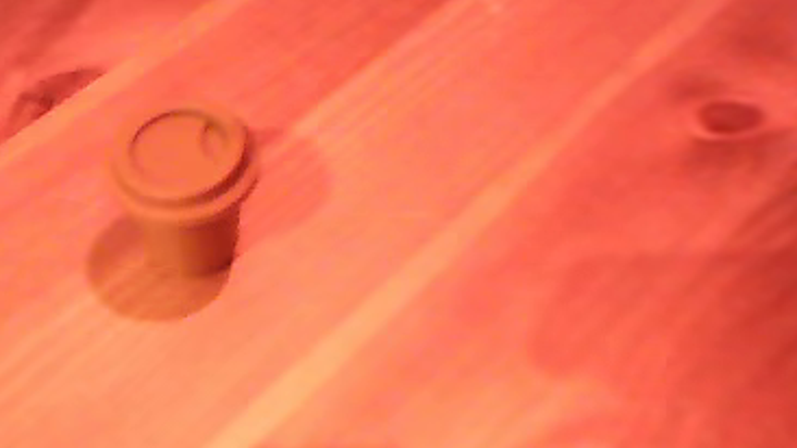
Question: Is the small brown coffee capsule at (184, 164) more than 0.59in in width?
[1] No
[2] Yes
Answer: 2

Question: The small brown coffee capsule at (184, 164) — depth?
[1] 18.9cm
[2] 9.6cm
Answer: 1

